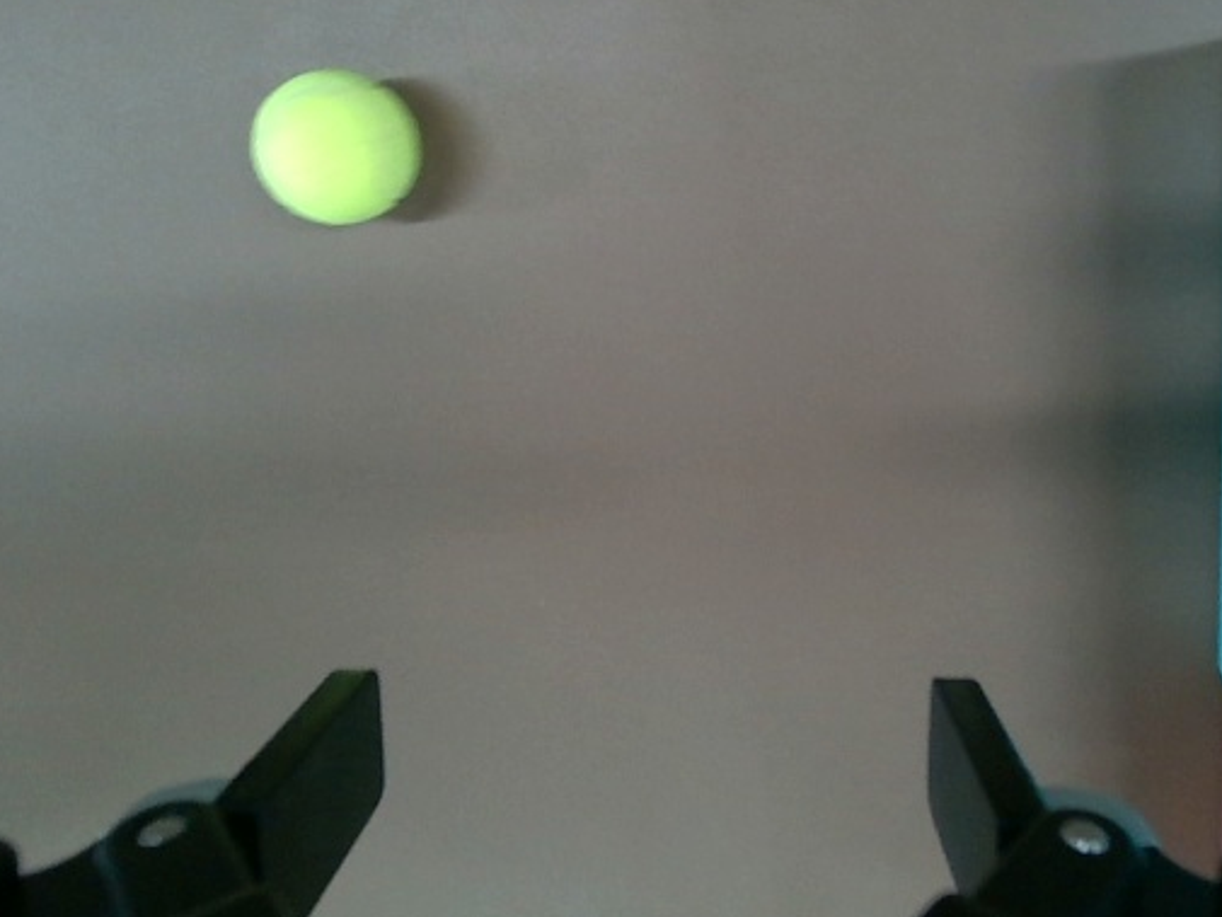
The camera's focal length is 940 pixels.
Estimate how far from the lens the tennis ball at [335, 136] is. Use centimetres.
38.7cm

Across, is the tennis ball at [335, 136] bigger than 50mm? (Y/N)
Y

